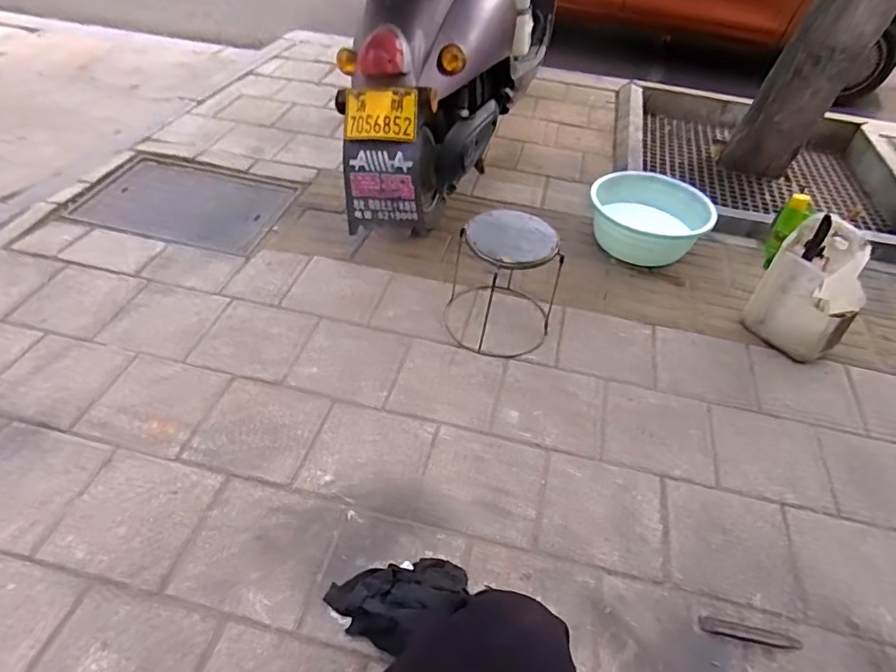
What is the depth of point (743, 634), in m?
0.970
